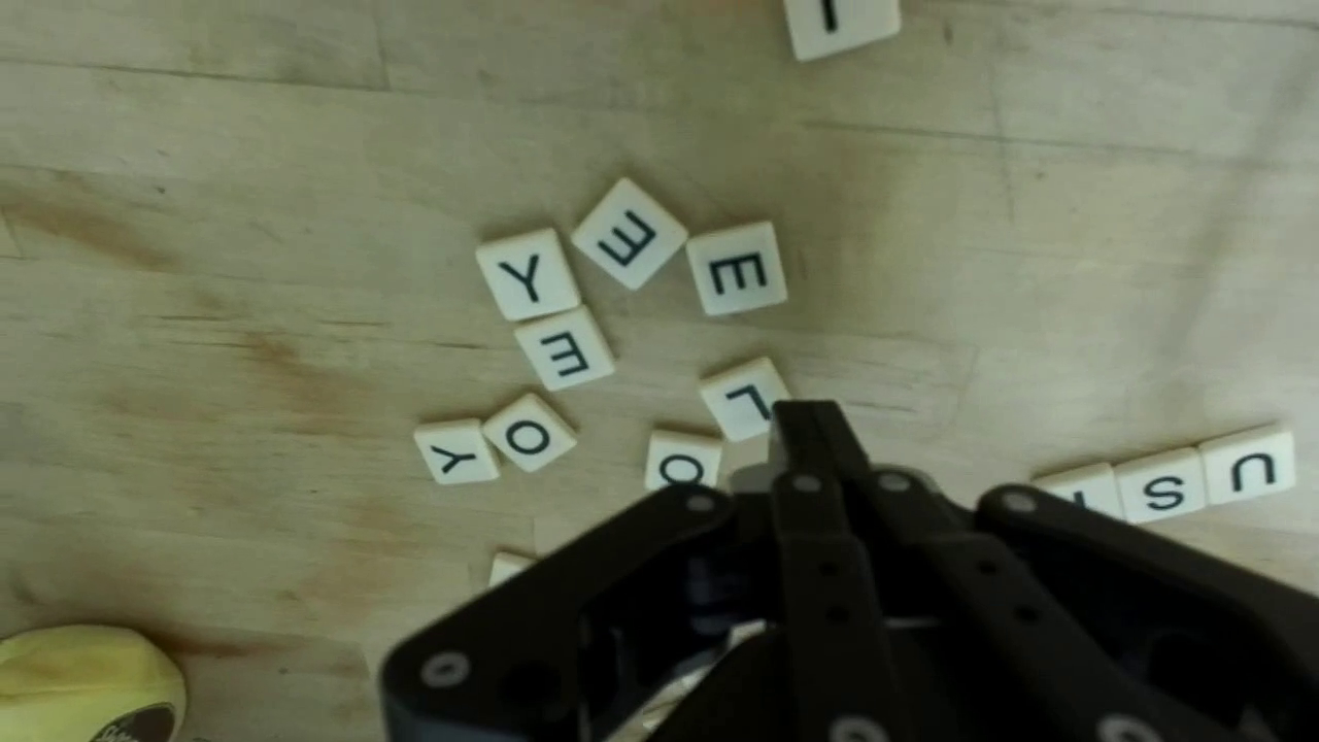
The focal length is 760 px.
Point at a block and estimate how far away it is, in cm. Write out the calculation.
Pixel: (630, 235)
Opposite edges: (596, 207), (663, 265)
Apparent size = sqrt((663 - 596)^2 + (265 - 207)^2) = 89 px
Real size: about 1.9 cm
Depth = focal length * real size / apparent size = 760 * 1.9 / 89 = 16.2 cm
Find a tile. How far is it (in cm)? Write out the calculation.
Pixel: (523, 266)
Opposite edges: (516, 236), (539, 315)
Apparent size = sqrt((539 - 516)^2 + (315 - 236)^2) = 82 px
Real size: about 1.9 cm
Depth = focal length * real size / apparent size = 760 * 1.9 / 82 = 17.6 cm
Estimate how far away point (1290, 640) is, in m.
0.090
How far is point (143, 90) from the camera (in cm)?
15.7
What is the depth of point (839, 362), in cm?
17.9
